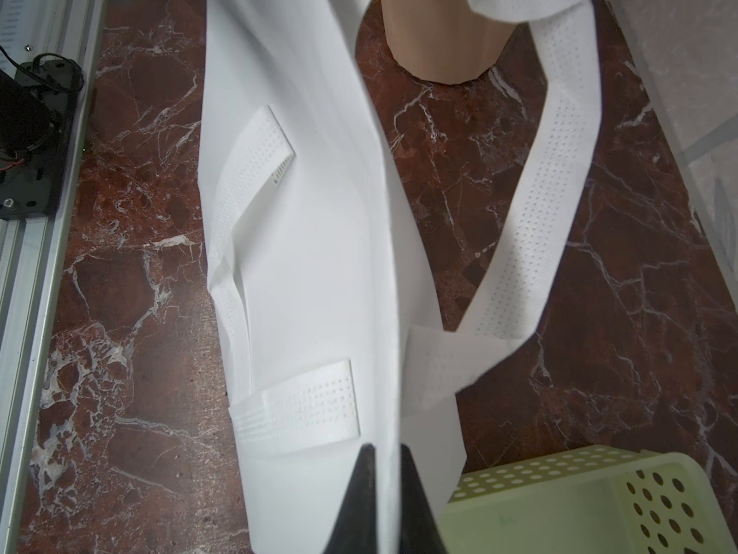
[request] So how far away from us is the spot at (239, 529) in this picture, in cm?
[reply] 27.4
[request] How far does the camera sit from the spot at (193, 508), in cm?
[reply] 28.0
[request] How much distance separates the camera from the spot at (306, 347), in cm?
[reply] 13.6
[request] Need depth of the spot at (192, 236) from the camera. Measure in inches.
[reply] 13.8
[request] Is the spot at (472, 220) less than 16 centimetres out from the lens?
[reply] no
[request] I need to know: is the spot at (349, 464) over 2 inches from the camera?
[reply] yes
